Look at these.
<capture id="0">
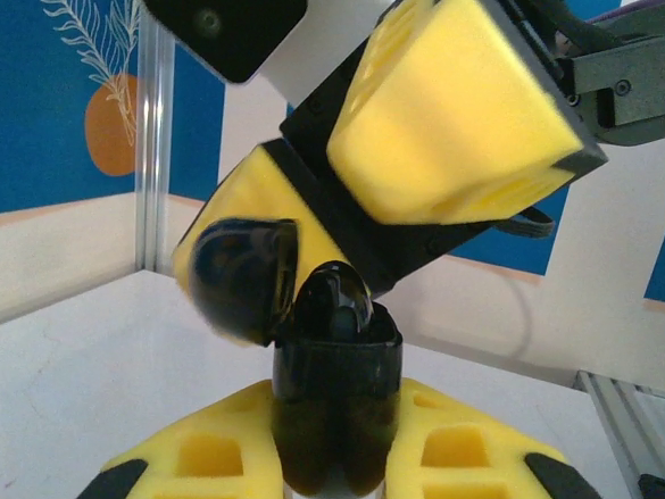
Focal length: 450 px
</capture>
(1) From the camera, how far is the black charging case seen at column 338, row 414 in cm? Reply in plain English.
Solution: In this image, the depth of the black charging case seen at column 338, row 414 is roughly 6.4 cm.
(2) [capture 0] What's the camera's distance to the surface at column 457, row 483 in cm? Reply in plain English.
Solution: The depth of the surface at column 457, row 483 is 5.7 cm.
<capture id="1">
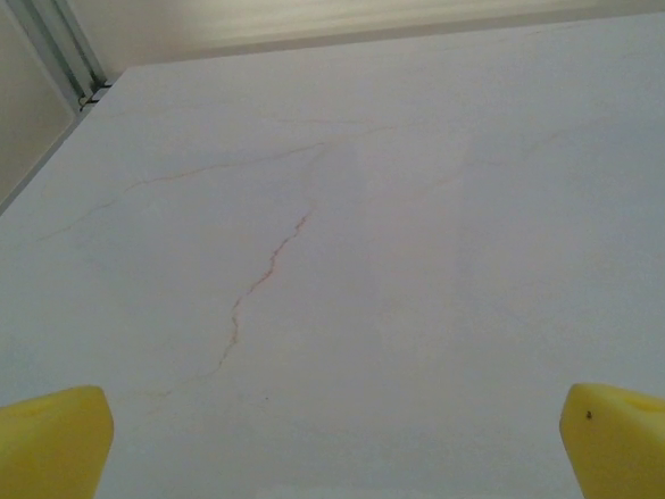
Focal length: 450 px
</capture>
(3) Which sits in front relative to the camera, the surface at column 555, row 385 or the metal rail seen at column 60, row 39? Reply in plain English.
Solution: Between the surface at column 555, row 385 and the metal rail seen at column 60, row 39, the lens is nearest to the surface at column 555, row 385.
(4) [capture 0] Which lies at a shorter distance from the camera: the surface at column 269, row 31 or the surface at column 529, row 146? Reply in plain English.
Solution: Of the surface at column 269, row 31 and the surface at column 529, row 146, the shallower in depth is the surface at column 529, row 146.
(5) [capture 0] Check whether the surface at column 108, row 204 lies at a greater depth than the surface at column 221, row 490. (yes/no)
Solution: yes
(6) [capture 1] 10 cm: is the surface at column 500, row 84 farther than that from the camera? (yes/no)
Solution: yes
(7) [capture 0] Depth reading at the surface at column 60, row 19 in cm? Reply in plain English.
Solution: The distance from the camera to the surface at column 60, row 19 is 56.5 cm.
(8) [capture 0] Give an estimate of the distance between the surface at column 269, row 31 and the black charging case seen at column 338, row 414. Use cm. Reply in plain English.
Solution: Between the surface at column 269, row 31 and the black charging case seen at column 338, row 414, the distance is 11.8 cm.
